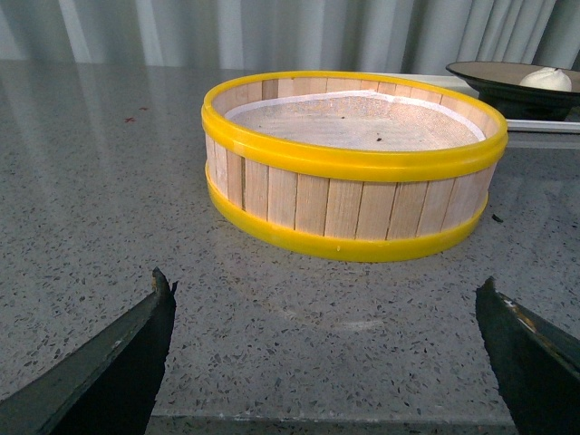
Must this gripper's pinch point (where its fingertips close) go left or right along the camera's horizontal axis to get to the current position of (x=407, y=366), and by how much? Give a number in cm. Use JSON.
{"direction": "right", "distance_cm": 4.1}

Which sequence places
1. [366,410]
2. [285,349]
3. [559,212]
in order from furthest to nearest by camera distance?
[559,212] > [285,349] > [366,410]

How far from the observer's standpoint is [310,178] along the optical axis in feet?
0.622

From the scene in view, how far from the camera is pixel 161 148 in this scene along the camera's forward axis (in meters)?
0.349

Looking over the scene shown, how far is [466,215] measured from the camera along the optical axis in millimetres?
220

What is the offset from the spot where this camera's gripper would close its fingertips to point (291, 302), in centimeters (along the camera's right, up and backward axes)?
(-0.8, -1.9, -8.1)

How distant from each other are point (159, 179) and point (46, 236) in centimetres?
9.5

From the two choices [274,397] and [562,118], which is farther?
[562,118]

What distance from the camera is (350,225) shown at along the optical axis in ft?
0.655

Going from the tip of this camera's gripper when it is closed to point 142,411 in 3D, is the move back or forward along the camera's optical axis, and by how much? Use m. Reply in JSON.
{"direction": "back", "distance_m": 0.019}

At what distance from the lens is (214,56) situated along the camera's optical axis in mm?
726

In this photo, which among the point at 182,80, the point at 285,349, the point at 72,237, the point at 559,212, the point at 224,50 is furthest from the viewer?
the point at 224,50

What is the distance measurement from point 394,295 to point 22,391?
0.538 ft

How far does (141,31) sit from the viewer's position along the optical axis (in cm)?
68.1

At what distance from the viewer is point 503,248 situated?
230 mm

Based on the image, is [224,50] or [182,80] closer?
[182,80]

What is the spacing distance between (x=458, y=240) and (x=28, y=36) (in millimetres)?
854

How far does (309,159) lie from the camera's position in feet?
0.604

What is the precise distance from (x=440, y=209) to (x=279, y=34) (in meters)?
0.635

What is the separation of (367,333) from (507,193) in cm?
21.0

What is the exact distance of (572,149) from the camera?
399mm

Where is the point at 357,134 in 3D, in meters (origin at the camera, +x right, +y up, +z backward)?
(0.060, 0.078, -0.321)

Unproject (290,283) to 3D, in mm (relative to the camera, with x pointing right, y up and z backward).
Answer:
(0, -33, -195)

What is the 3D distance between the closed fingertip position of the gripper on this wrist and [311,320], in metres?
0.076

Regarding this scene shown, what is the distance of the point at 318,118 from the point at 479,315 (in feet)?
0.945

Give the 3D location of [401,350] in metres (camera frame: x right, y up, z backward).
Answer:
(0.049, -0.057, -0.160)

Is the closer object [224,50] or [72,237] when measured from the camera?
[72,237]
